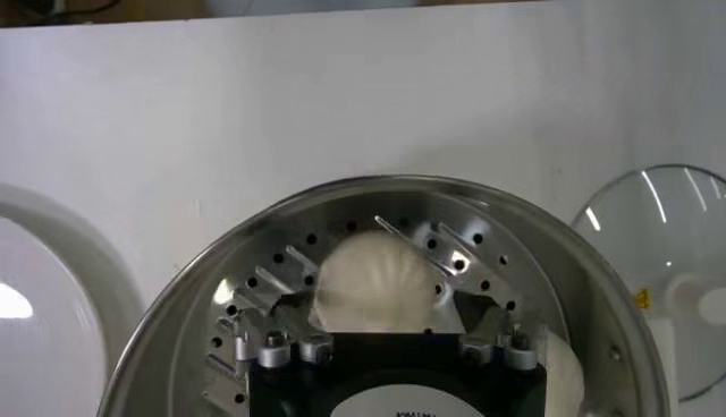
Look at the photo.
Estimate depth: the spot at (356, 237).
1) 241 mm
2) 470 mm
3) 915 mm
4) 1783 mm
1

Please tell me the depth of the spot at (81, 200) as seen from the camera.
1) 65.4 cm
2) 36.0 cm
2

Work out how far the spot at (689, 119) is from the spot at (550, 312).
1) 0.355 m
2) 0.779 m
1

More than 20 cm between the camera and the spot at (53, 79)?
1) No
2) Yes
2

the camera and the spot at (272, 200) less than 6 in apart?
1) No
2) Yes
1

